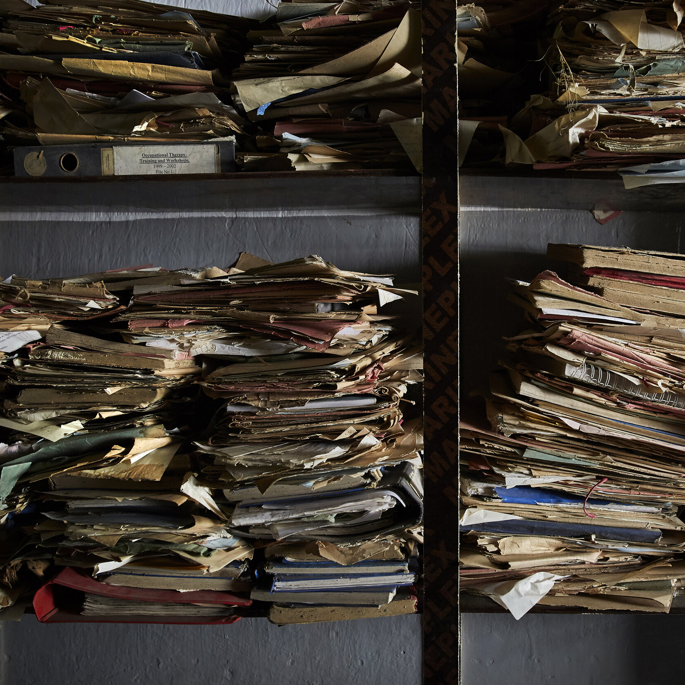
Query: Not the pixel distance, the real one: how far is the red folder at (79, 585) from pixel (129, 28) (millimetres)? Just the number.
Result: 815
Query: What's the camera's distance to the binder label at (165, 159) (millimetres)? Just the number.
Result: 983
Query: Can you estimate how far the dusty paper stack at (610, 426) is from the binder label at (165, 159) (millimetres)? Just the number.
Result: 738
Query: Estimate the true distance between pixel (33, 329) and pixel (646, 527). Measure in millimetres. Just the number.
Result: 925
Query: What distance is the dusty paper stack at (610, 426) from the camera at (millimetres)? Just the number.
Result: 1018
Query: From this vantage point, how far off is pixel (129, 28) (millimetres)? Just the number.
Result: 1018
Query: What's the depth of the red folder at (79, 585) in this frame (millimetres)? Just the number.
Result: 1025
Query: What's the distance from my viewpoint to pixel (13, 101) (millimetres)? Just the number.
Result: 1053
